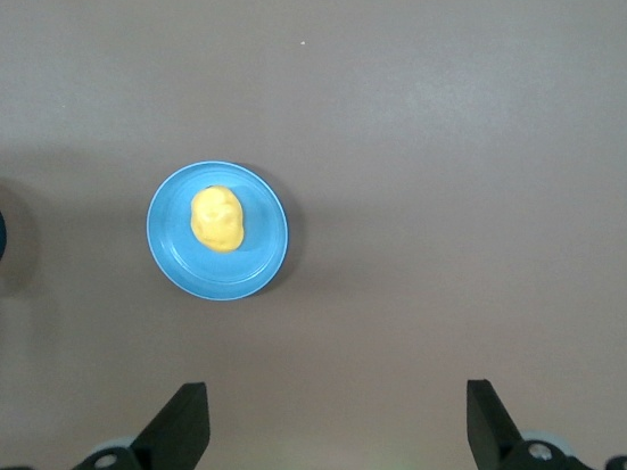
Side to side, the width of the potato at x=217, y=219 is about 2.7 inches.
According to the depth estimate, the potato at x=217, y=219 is 22.6 inches from the camera.
